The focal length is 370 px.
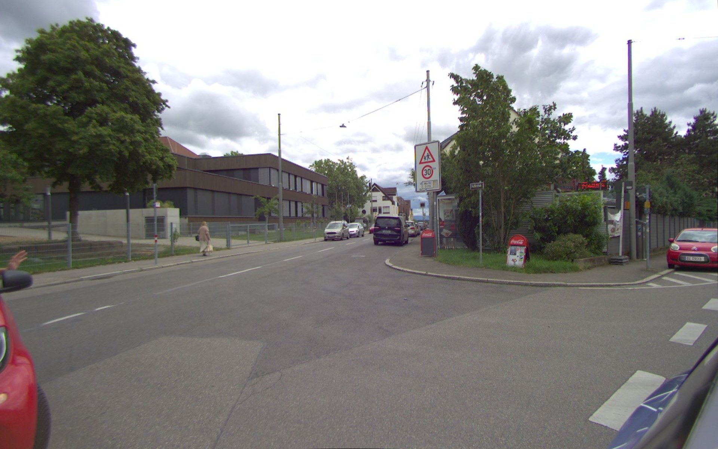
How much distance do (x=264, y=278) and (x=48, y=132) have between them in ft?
39.3

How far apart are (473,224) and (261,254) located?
9.76 metres

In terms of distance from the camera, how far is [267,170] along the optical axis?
48.1 meters

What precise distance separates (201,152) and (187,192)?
24.1 metres

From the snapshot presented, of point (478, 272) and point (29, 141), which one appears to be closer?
point (478, 272)

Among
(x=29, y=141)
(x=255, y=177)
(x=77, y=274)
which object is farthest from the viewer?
(x=255, y=177)

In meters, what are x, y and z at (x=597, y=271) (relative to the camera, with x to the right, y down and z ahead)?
(7.59, 1.53, 11.59)

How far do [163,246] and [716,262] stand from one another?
2417cm

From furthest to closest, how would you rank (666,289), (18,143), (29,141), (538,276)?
(18,143) > (29,141) > (538,276) > (666,289)

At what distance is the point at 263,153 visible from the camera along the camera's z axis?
47885 mm

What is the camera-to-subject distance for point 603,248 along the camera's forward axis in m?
14.4

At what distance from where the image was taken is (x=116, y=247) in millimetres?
18726

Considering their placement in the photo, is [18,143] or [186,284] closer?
[186,284]

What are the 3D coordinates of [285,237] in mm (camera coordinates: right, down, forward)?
(-5643, 1402, 30638)

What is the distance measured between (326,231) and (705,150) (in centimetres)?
3698

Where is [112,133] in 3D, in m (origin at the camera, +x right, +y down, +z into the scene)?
(-9.98, -3.45, 15.32)

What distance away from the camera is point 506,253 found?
13089 millimetres

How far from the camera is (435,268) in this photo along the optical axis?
38.6ft

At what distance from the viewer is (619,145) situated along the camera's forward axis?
38473 millimetres

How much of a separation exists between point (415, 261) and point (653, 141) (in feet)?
123

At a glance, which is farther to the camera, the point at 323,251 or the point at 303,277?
the point at 323,251

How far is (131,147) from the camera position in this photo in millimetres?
15838

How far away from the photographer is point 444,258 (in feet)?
44.5
